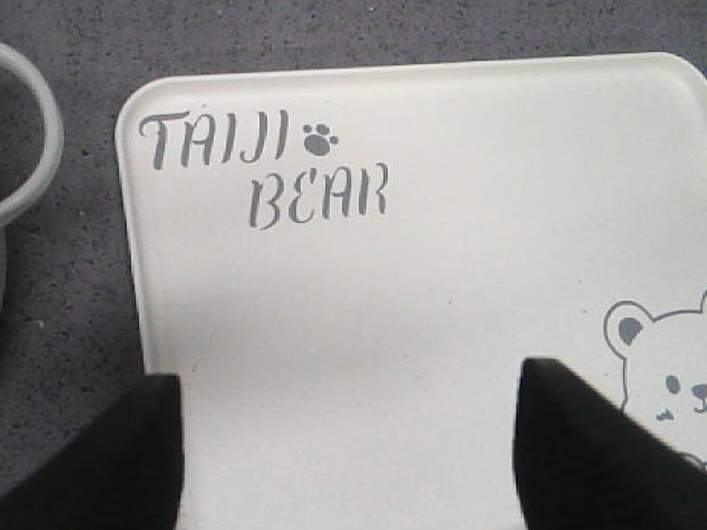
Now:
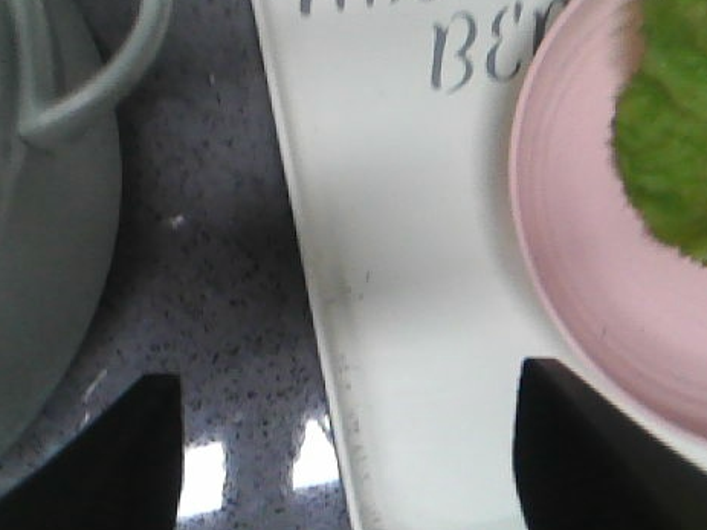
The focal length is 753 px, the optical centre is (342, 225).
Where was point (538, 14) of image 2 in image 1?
[327, 177]
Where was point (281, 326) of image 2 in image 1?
hidden
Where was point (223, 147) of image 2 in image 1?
[86, 264]
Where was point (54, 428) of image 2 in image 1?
out of view
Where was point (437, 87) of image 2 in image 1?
[253, 226]
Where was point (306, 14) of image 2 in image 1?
[158, 168]
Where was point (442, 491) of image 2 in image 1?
out of view
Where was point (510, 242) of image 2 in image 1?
[308, 341]
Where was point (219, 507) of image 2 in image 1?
out of view
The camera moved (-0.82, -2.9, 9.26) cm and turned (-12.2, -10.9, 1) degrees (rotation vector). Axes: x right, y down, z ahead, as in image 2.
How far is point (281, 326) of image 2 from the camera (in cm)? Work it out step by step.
Match in image 1: hidden, so can't triangulate
Estimated depth ~ 27.2 cm
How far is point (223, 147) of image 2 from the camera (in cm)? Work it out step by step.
Match in image 1: (86, 264)
Lens distortion: small
Corrected for the turn = (86, 264) rotated by (12.2, 10.9, -1) degrees = (236, 107)
Shift in y = 107 - 147 = -40 px
Pixels from centre = 107 - 225 = -118 px
Depth = (focal length * move down - pixels from centre * move ahead) / shift = (753 * (-2.9) - (-118) * 9.26) / (-40) = (-2183.7 - (-1092.68)) / (-40) = -1091.02 / (-40) = 27.3 cm
